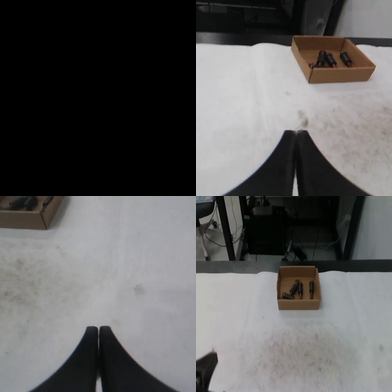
farther item, the box @ (340, 74) vs the surface at (333, 135): The box @ (340, 74).
lens-to-surface at (264, 139) distance: 303mm.
point-to-point distance the surface at (266, 48)–the surface at (244, 180): 341mm.
camera depth of the surface at (266, 48): 507mm.
depth of the surface at (224, 157): 272mm.
